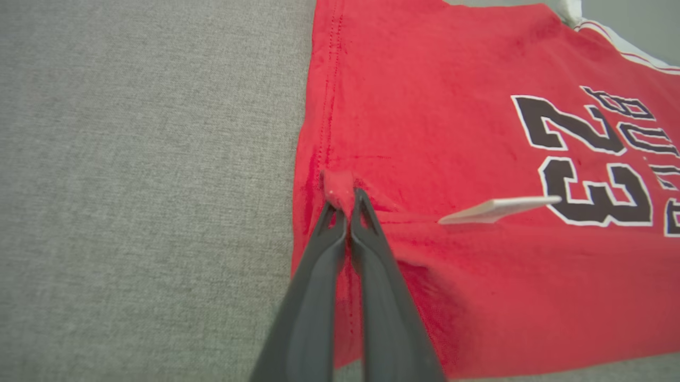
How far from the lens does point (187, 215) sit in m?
0.115

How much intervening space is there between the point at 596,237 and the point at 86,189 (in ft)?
0.866

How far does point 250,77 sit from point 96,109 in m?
0.081

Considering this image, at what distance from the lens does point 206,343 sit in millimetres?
99

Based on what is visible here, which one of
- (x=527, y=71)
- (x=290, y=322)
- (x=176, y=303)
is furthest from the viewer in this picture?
(x=527, y=71)

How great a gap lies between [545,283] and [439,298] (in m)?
0.060

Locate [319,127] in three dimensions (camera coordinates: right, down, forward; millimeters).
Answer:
(-11, -29, 138)

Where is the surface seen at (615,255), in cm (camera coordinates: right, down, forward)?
(15.6, 4.2, 14.0)

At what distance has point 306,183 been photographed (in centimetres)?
12.3

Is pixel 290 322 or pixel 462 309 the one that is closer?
pixel 290 322

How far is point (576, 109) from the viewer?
184 millimetres

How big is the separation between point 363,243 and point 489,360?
9.2 cm

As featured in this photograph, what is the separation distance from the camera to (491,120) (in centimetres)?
16.8

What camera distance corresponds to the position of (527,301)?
0.122 m

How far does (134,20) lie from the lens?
161mm

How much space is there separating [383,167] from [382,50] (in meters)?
0.091

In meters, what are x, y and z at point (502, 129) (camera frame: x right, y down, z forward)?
(0.104, -0.034, 0.166)

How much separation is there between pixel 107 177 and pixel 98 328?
65 mm

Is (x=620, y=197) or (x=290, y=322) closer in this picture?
(x=290, y=322)

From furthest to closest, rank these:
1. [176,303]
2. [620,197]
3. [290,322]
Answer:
[620,197]
[176,303]
[290,322]

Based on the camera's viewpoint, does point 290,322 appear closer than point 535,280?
Yes

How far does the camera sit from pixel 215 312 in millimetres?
103

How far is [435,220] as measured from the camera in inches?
5.15
